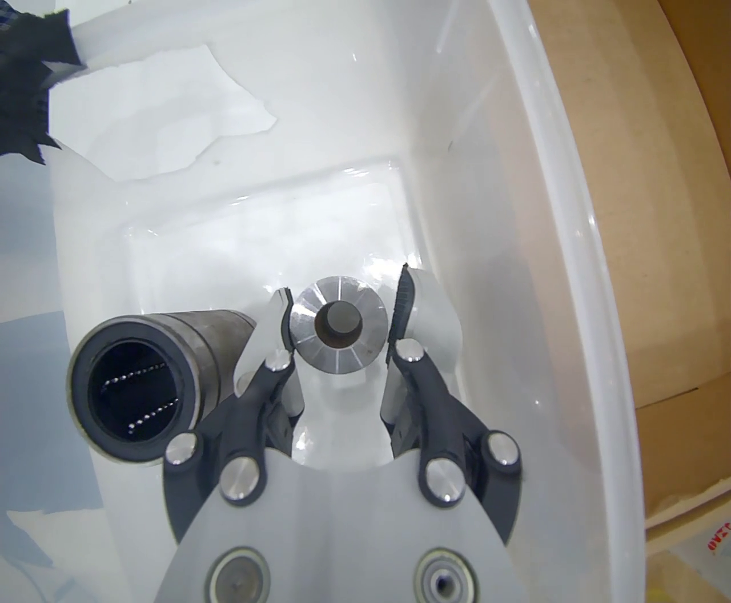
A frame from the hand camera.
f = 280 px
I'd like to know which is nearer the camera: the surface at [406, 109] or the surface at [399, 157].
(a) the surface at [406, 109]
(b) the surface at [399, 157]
(a) the surface at [406, 109]
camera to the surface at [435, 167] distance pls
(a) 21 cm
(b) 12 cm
(b) 12 cm
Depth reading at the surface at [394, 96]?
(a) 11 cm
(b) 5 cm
(a) 11 cm
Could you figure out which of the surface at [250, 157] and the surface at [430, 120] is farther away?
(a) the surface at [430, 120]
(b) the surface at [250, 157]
(b) the surface at [250, 157]
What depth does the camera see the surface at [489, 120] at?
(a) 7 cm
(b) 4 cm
(a) 7 cm
